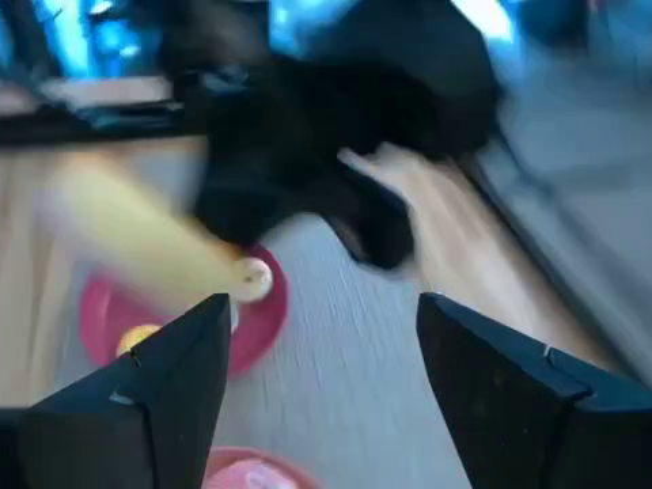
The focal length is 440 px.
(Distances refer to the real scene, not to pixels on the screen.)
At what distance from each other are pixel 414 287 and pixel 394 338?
0.227ft

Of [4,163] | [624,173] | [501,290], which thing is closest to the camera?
[501,290]

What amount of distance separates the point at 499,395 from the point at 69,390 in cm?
6.7

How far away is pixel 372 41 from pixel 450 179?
45.4cm

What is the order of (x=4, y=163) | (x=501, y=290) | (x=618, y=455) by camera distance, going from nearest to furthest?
(x=618, y=455)
(x=501, y=290)
(x=4, y=163)

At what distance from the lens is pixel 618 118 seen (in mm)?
2340

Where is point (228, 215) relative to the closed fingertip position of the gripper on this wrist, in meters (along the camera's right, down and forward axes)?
(-0.041, -0.030, 0.063)

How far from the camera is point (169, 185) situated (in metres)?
0.55

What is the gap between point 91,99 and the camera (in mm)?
632

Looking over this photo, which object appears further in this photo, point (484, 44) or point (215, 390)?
point (484, 44)

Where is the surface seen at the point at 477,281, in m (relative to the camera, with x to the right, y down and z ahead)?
(0.160, 0.040, 0.485)

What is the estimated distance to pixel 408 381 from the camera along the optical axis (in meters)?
0.40

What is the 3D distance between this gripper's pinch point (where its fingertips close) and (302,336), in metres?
0.32

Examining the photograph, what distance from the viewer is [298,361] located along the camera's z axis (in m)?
0.40

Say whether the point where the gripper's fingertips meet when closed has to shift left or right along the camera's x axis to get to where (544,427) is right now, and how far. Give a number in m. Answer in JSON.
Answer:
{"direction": "right", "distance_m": 0.030}

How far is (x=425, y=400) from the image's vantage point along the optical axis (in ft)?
1.28

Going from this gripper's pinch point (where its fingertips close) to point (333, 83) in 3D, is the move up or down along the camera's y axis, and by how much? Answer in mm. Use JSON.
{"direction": "up", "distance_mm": 81}

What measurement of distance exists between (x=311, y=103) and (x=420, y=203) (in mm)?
409

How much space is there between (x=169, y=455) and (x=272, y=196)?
12.5 cm

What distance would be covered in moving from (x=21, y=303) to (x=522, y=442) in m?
0.48

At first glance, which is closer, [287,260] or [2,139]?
[287,260]

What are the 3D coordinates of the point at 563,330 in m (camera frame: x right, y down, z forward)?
(0.232, 0.085, 0.451)

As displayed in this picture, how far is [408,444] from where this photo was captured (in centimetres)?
36.3

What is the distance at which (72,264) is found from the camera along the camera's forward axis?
0.46 metres

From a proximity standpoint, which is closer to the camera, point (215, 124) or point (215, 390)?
point (215, 390)

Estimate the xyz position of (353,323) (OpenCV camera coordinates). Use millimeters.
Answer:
(26, 78, 436)

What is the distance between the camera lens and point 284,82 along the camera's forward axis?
167 mm
